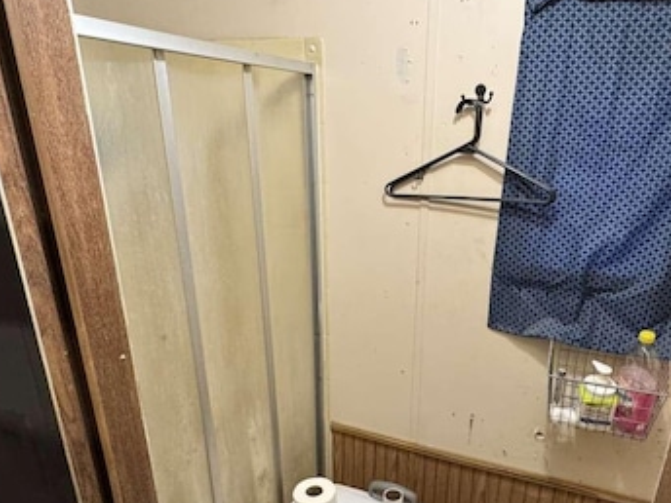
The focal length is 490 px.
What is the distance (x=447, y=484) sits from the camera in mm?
1479

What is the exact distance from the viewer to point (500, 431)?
53.9 inches

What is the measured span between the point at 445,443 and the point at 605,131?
978 millimetres

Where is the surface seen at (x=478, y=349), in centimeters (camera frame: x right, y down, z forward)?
(42, 29, 137)

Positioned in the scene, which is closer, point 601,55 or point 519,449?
point 601,55

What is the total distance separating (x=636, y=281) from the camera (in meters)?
1.14

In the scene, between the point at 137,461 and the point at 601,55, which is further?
the point at 601,55

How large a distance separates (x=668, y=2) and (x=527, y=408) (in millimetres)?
1015

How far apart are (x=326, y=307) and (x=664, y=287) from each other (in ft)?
3.08

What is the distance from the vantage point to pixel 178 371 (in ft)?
3.66

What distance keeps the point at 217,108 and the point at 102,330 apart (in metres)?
0.73

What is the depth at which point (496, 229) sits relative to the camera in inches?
51.2

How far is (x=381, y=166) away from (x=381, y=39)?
1.04 feet

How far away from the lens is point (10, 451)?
58 centimetres

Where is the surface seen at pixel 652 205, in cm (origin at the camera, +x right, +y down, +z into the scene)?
(74, -10, 110)

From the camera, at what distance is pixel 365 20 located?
1.37 meters

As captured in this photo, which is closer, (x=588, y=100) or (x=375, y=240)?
(x=588, y=100)

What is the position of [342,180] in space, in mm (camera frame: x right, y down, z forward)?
(31, -195, 1485)

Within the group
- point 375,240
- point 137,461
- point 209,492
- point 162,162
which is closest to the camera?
point 137,461

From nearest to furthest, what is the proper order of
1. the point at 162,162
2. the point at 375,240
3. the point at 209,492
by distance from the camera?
the point at 162,162 → the point at 209,492 → the point at 375,240

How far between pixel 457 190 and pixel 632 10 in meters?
0.53

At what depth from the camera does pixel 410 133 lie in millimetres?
1369

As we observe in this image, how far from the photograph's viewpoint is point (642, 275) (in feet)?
3.71
